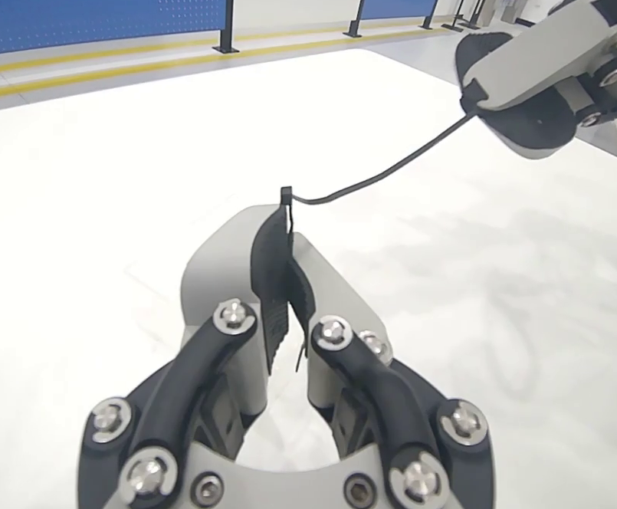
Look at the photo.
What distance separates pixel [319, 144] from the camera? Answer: Its depth is about 39.2 cm.
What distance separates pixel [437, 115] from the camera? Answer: Its depth is about 50.2 cm.
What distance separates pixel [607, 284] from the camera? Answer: Its depth is about 30.3 cm.
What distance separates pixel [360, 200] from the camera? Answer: Its depth is about 32.9 cm.
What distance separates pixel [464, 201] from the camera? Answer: Its depth is about 35.7 cm.
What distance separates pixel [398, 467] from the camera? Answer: Its depth is about 6.4 cm.
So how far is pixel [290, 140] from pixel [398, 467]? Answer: Best guess: 36.4 cm.
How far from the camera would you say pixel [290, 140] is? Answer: 39.0 cm from the camera.
